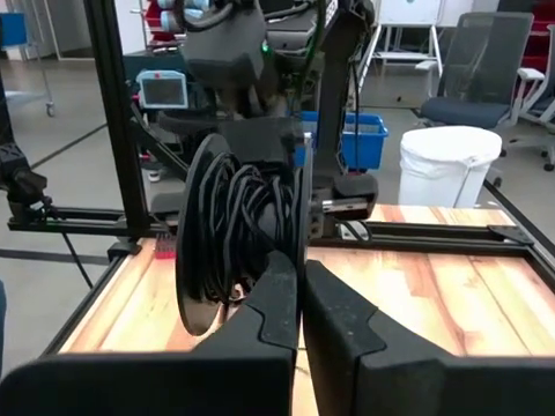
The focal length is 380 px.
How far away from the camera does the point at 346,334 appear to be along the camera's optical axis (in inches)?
2.57

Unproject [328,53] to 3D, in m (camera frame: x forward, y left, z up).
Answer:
(0.574, -0.078, 0.236)

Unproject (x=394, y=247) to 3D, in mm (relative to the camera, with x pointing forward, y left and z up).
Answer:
(696, -215, -74)

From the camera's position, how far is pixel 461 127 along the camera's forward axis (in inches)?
72.10

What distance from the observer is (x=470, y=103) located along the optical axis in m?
2.585

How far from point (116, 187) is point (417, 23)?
3.694m

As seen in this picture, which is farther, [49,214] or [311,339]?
[49,214]

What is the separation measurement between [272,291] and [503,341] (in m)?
0.556

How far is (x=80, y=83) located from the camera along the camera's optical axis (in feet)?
16.762

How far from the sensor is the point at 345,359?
0.214 ft

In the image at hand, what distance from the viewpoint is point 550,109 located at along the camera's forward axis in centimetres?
294.5

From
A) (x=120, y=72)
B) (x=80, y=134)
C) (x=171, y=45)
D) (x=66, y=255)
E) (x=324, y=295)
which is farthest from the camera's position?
(x=80, y=134)

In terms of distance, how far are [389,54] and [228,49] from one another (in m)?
4.872

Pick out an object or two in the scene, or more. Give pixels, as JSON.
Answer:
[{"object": "small black spool", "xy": [239, 236]}]

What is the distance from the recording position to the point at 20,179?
67.8cm

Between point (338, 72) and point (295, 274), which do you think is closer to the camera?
point (295, 274)

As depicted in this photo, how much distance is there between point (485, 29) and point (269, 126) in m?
2.992

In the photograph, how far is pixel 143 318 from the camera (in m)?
0.537
